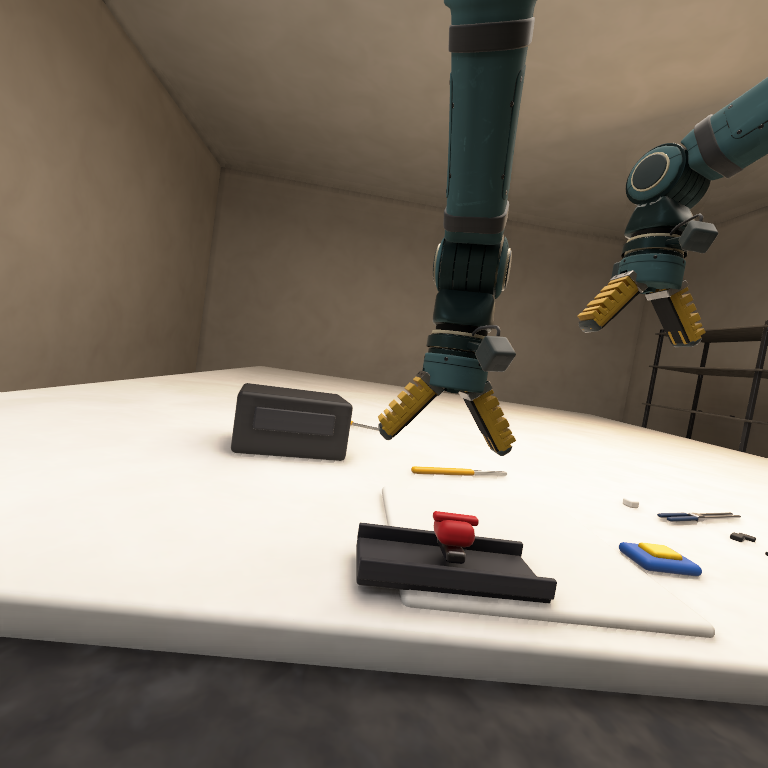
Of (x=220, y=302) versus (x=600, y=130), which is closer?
(x=600, y=130)

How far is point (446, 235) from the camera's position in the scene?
40.1 cm

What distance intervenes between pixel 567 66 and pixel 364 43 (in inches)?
51.31

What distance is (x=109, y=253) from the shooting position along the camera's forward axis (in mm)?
3033

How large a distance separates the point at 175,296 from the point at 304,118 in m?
2.142

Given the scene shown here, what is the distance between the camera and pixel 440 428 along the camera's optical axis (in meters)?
1.734

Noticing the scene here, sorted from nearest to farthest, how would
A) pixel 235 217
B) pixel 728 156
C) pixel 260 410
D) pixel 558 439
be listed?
pixel 728 156 < pixel 260 410 < pixel 558 439 < pixel 235 217

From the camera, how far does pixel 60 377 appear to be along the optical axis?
271.4 cm

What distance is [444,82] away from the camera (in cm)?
286.4

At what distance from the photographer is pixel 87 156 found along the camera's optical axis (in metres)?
2.663

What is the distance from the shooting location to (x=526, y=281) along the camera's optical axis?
522.6 cm

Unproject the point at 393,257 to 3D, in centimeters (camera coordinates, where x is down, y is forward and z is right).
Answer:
(-159.2, 508.7, 12.0)

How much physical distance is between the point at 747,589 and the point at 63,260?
344.3 centimetres

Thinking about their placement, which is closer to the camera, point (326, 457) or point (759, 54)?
point (326, 457)

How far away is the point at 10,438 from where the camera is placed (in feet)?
2.509

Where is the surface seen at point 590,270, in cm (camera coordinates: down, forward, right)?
(-148.1, 527.5, 269.5)

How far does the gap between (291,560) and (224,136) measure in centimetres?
479.4

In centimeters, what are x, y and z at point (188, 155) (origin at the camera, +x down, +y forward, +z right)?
(-227.7, 402.8, -194.8)

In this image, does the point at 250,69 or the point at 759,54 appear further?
the point at 250,69

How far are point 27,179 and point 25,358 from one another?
100.7cm

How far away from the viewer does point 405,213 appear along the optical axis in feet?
16.603

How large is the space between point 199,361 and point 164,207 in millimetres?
1883

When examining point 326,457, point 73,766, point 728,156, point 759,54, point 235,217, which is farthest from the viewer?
point 235,217
